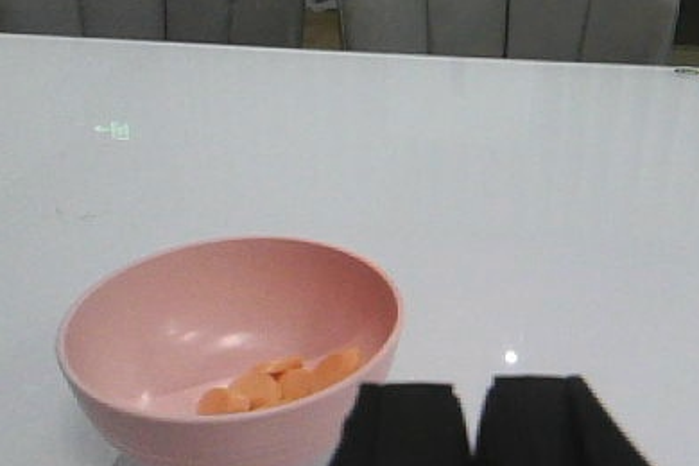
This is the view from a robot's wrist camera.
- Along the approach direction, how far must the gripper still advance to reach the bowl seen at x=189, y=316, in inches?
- 9.4 inches
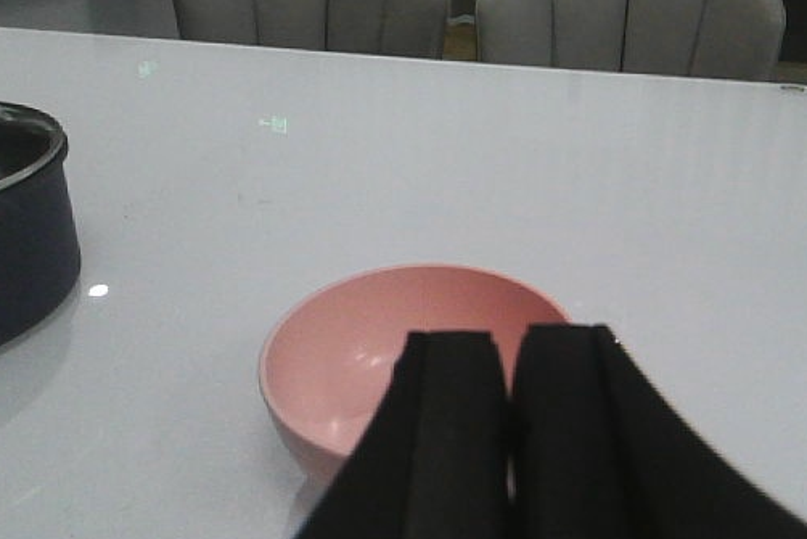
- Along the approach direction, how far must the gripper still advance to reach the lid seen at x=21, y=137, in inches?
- 13.1 inches
